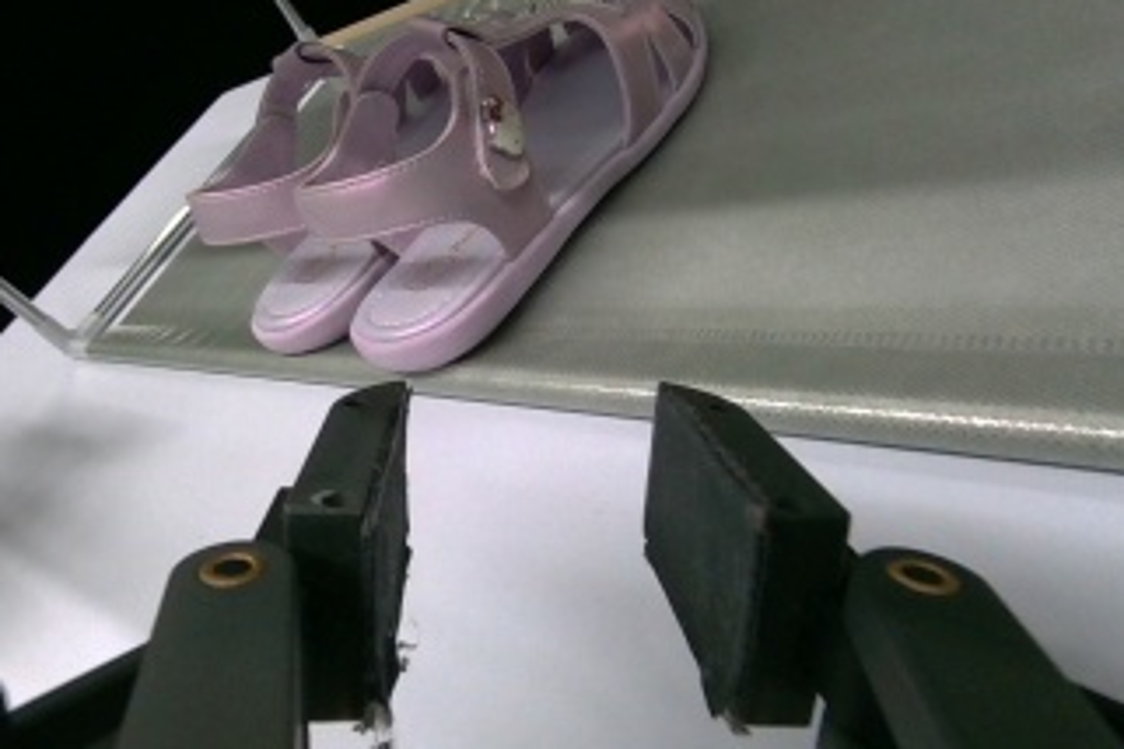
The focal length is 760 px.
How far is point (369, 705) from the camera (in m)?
0.075
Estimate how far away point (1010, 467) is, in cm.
13.1
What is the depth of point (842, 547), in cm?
7.1
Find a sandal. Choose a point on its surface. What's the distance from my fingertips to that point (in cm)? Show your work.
Where the fingertips would meet: pixel (513, 443), depth ≈ 11.2 cm
Sandal: pixel (572, 78), depth ≈ 27.9 cm
Forward = object depth - fingertip depth = 27.9 - 11.2 = 16.7 cm
Right of the fingertips ≈ 3.5 cm
Down from the fingertips ≈ -12.2 cm
Total distance = √(forward² + right² + down²) = √(16.7² + 3.5² + (-12.2)²) = 21.0 cm
